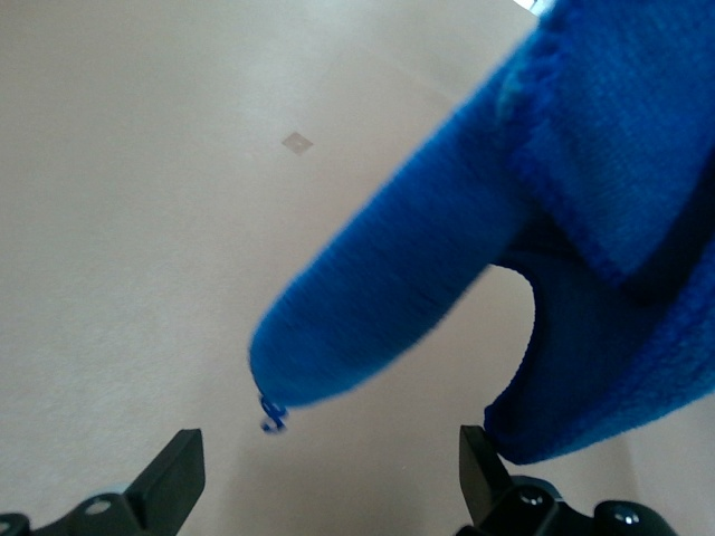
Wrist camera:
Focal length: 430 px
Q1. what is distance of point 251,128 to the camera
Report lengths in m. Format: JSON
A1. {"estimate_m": 0.438}

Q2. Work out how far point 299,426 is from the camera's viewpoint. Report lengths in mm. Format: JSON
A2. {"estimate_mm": 294}

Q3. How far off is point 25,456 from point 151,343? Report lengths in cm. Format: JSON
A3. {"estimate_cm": 8.5}

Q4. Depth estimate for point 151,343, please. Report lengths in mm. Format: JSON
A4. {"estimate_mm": 281}

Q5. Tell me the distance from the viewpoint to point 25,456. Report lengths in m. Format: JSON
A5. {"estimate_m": 0.222}

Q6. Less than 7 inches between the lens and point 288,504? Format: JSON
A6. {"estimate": false}

